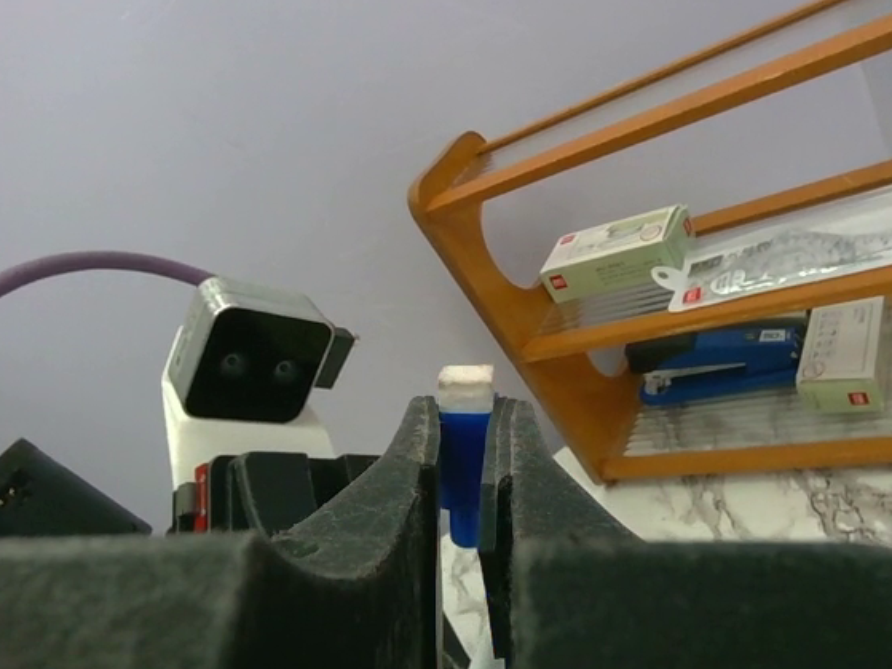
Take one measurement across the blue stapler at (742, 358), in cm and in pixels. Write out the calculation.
Real size ≈ 14.0 cm
Edges: (642, 375), (799, 350)
Apparent size = √((799 - 642)² + (375 - 350)²) = 159 px
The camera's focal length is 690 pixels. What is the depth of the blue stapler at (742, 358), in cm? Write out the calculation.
Distance from the camera = focal length · real size / apparent size = 690 · 14.0 / 159 = 60.8 cm
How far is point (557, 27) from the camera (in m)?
0.60
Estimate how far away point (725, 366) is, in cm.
58.8
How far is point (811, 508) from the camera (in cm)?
47.9
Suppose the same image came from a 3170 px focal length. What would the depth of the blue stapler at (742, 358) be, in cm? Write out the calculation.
Distance from the camera = focal length · real size / apparent size = 3170 · 14.0 / 159 = 279.1 cm
